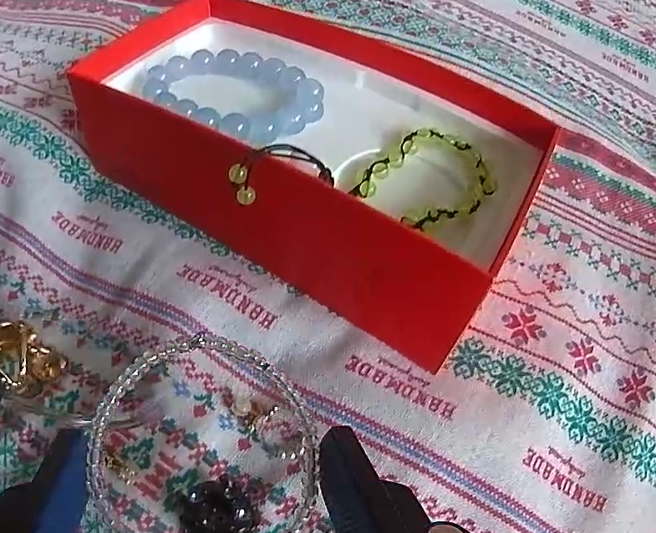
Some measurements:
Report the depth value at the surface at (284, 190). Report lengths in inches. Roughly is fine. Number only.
6
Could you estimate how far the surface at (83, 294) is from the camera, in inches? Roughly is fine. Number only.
7
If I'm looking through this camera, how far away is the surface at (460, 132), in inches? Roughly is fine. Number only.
8
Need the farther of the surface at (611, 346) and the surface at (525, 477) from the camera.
surface at (611, 346)
